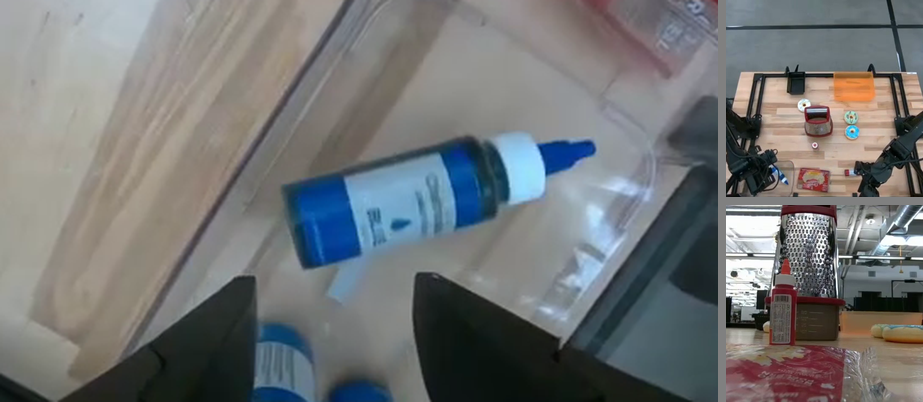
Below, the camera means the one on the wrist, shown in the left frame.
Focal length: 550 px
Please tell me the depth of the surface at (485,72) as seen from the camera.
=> 23.9 cm
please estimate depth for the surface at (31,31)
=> 21.0 cm
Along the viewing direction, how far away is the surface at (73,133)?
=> 21.9 cm
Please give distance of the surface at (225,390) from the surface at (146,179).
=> 17.4 cm
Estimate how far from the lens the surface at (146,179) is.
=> 22.7 cm
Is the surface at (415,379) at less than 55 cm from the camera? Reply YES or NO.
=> YES
